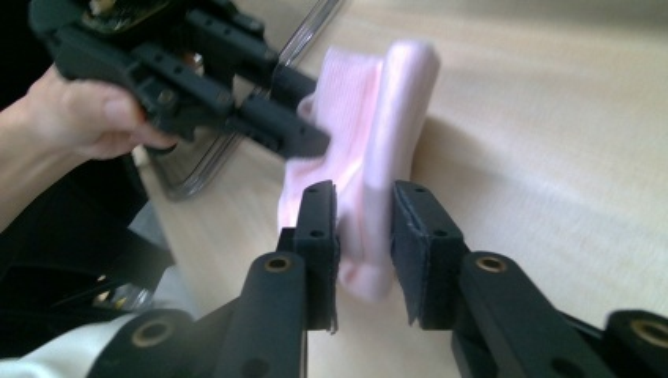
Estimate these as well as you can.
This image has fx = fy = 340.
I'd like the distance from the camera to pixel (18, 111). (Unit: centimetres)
It's roughly 18.9 cm from the lens.
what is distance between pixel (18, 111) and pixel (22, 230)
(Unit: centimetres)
It's about 22.7 cm.
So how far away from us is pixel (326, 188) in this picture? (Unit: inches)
Depth: 3.6 in.
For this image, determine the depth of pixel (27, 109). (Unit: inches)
The camera is 7.2 in from pixel (27, 109).
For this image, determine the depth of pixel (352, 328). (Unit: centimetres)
I'd say 13.2 cm.
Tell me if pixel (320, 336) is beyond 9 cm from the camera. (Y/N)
Y
